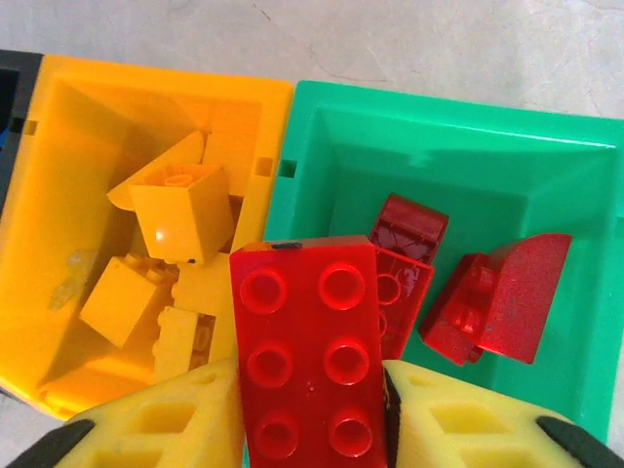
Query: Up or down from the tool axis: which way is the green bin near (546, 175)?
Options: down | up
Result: up
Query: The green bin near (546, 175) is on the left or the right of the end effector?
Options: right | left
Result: right
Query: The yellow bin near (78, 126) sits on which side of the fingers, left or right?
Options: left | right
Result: left
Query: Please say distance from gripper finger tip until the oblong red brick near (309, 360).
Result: 1.6 cm
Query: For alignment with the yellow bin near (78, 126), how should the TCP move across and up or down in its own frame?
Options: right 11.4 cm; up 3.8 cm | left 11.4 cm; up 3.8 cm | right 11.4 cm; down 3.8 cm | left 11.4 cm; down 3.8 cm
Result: left 11.4 cm; up 3.8 cm
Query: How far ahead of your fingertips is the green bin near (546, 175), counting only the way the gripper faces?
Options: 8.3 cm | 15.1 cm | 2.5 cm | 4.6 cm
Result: 8.3 cm
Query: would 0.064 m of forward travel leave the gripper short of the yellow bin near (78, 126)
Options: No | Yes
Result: Yes
